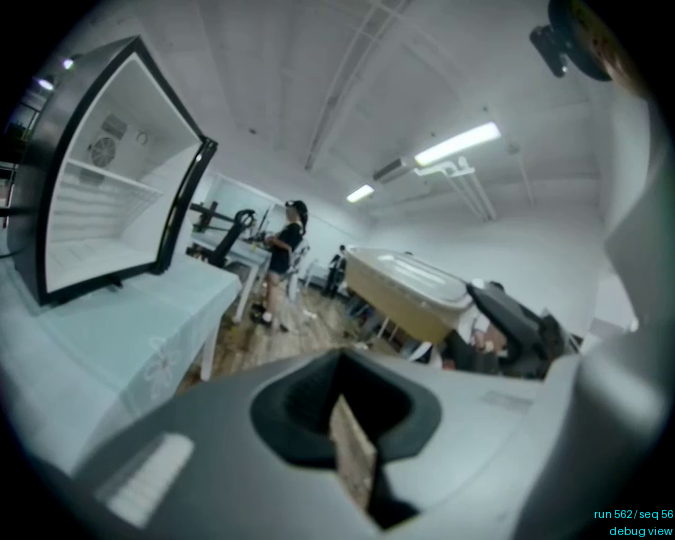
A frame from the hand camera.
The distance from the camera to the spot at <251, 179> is 12.4 feet.
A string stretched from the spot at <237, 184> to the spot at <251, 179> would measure 1.5 feet.
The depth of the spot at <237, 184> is 12.4 feet.
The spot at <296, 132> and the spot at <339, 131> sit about 3.6 feet from each other.
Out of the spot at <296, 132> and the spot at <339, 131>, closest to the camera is the spot at <339, 131>.
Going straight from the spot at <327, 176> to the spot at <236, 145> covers 9.2 feet.
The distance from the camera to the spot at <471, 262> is 7.3 feet.
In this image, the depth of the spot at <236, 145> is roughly 10.8 feet.
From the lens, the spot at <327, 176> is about 14.0 feet away.
